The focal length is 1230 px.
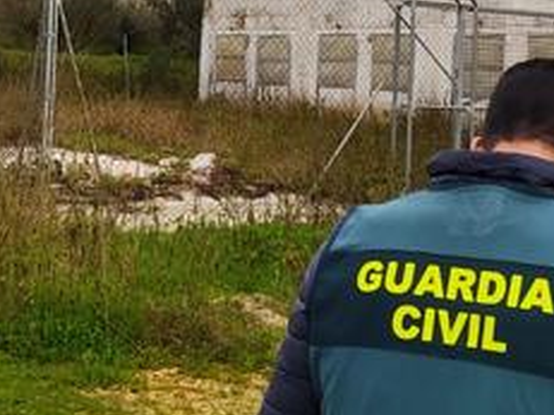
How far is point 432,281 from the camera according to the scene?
75.9 inches

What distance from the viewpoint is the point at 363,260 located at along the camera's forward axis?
2.01 m

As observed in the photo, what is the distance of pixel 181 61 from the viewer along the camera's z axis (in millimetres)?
29635

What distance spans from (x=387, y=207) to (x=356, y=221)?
63mm

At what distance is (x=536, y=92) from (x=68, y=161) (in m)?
12.2

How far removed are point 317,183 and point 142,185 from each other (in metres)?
1.97

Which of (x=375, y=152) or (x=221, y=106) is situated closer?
(x=375, y=152)

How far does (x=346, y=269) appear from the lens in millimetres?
2031

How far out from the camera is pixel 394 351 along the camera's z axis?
1966mm

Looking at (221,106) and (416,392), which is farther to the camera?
(221,106)

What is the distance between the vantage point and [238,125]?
18.7 m

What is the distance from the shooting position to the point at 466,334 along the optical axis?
1.90 m

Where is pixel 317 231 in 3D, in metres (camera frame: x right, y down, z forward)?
(0.34, 0.20, 10.35)

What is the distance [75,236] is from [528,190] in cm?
630

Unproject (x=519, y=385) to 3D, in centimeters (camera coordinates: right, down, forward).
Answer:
(37, 27, 188)

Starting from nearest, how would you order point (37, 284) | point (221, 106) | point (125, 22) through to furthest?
1. point (37, 284)
2. point (221, 106)
3. point (125, 22)

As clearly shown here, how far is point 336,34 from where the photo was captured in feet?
78.6

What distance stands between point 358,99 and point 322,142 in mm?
6809

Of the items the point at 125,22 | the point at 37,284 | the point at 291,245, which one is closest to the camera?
the point at 37,284

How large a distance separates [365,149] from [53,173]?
219 inches

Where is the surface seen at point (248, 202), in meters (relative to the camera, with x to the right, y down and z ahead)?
(-0.28, -0.05, 12.29)

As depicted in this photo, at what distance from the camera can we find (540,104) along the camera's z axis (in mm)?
2098
